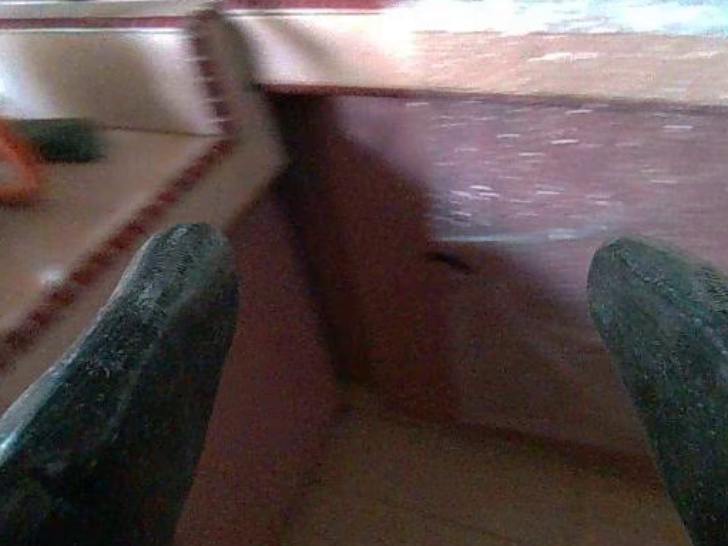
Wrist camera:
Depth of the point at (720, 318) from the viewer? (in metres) Around 0.072 m.
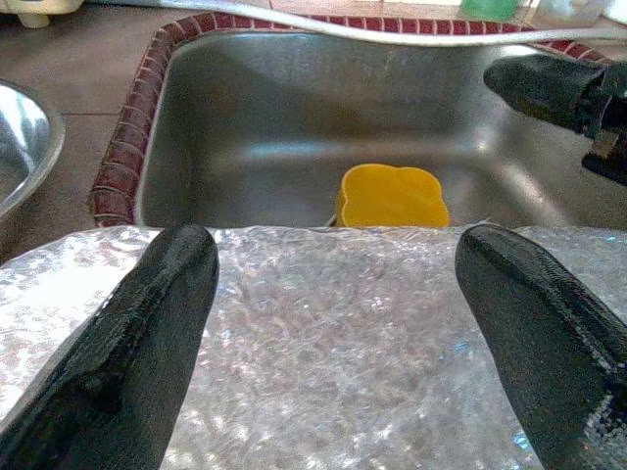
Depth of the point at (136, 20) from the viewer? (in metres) Around 0.353 m.
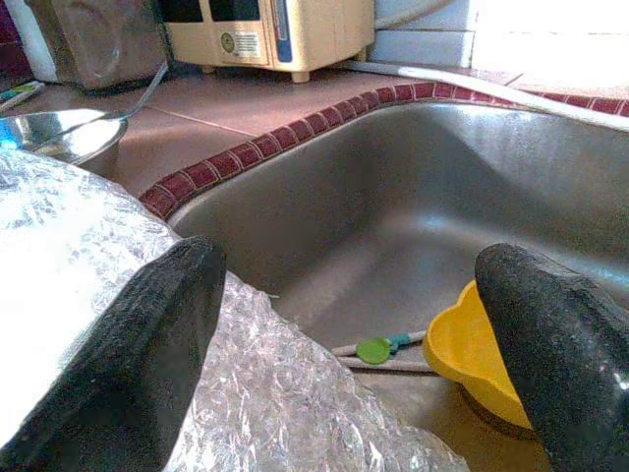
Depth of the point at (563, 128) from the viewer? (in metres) Around 0.321 m.
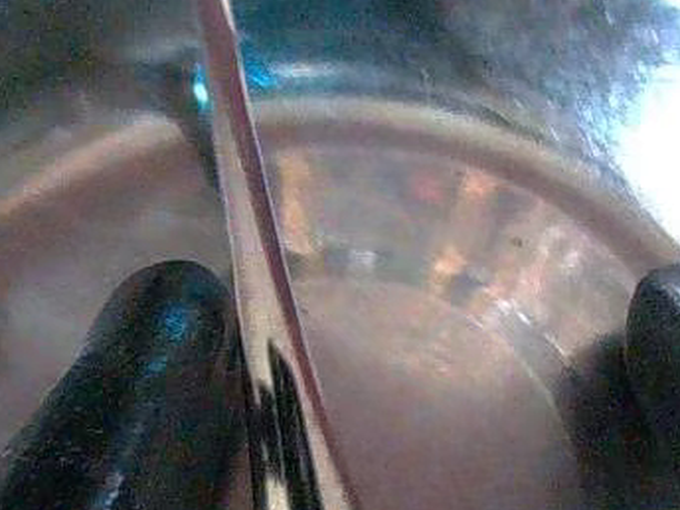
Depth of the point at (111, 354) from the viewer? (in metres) Around 0.077 m.
